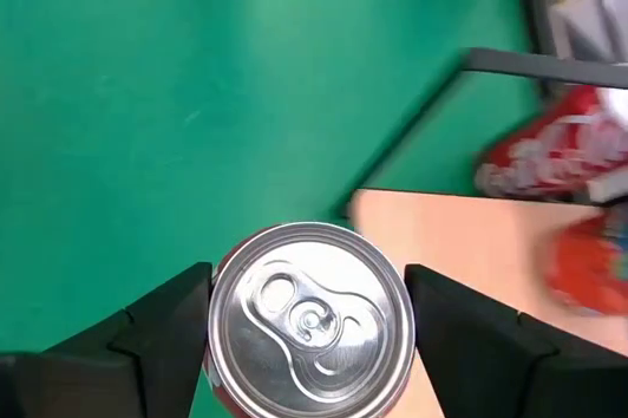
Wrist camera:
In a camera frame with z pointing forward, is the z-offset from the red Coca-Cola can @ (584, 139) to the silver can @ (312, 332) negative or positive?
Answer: negative
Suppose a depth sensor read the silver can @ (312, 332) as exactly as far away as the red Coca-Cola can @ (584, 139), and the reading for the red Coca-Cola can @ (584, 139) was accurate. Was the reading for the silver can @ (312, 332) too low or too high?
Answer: too high
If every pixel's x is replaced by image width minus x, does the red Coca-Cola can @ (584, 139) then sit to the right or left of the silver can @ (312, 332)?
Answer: left
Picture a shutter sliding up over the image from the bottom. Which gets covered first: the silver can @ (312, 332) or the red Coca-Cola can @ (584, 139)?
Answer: the silver can
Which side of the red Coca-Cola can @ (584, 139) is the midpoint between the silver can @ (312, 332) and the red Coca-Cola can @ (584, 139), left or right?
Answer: left
